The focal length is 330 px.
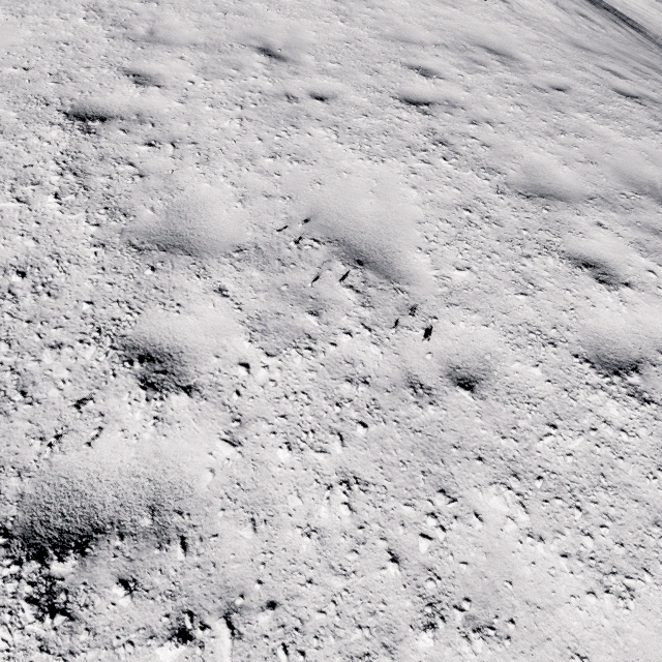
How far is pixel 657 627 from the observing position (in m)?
1.91

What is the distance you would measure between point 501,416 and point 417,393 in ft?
2.09

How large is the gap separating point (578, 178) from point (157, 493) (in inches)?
216

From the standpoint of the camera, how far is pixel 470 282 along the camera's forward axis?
307 centimetres

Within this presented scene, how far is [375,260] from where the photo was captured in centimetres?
310

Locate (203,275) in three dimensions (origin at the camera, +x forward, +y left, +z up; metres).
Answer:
(2.80, 1.08, 0.47)

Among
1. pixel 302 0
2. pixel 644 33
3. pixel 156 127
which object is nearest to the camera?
pixel 156 127

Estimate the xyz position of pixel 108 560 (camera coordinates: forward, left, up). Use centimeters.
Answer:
(180, 121, -124)

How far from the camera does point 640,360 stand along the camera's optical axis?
2832mm

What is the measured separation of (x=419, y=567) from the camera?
6.36 feet

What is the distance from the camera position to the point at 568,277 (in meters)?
3.23

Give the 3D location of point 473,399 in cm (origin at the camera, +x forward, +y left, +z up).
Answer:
(250, -107, -52)

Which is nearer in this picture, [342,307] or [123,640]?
[123,640]

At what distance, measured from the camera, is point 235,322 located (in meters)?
2.61

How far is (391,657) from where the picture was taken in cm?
173

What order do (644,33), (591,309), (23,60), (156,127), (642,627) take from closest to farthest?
(642,627)
(591,309)
(156,127)
(23,60)
(644,33)

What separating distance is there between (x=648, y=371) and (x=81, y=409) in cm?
434

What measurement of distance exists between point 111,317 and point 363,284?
203 centimetres

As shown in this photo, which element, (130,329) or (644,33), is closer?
(130,329)

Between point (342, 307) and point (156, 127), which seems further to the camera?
point (156, 127)

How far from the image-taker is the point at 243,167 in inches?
140

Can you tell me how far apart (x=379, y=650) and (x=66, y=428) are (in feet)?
7.30

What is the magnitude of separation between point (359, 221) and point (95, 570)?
323cm
